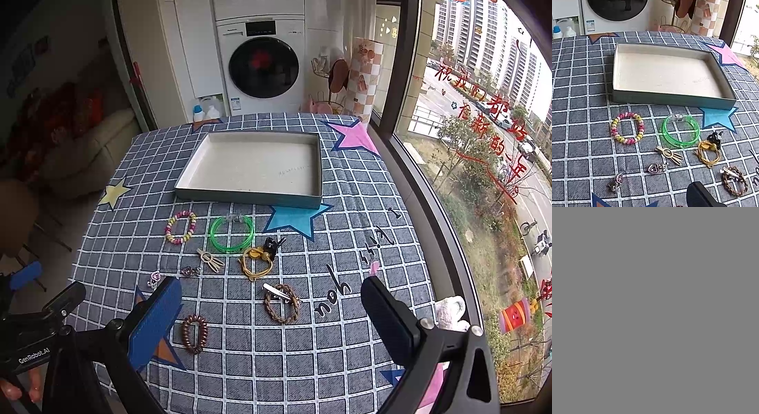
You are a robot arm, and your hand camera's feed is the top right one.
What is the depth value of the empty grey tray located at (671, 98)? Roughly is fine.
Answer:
Around 0.41 m
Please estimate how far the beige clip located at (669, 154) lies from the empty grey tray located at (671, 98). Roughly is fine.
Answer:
Around 0.13 m
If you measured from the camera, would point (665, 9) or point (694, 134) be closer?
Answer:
Point (694, 134)
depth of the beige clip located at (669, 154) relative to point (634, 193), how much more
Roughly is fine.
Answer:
Around 0.06 m
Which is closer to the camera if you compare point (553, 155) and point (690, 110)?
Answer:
Point (553, 155)
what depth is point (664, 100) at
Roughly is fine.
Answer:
Around 0.41 m
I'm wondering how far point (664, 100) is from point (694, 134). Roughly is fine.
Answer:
Around 0.10 m
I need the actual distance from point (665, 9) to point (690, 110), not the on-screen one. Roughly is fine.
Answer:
Around 1.40 m
